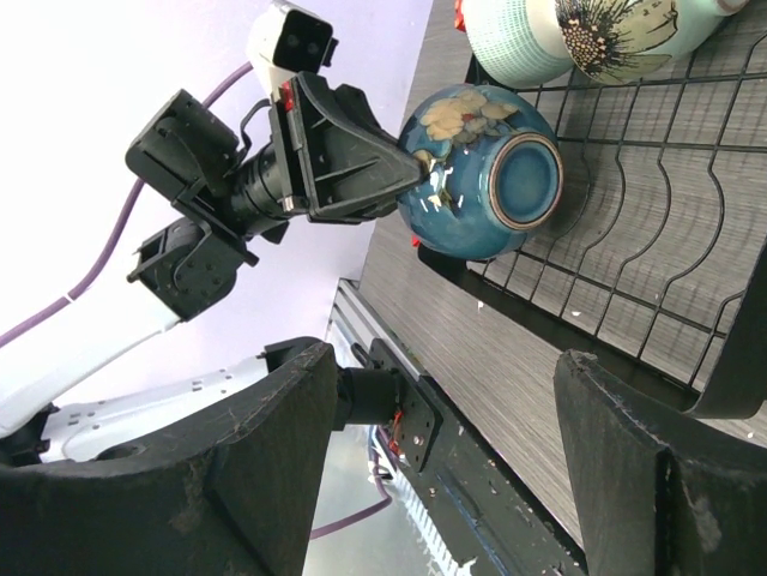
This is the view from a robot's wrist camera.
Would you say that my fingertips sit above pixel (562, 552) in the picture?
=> Yes
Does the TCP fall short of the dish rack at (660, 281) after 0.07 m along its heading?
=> Yes
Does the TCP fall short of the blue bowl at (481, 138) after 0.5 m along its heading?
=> No
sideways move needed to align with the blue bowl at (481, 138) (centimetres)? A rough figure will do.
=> right by 2
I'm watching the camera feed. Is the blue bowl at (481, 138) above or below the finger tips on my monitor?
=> Above
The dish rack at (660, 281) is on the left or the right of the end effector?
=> right
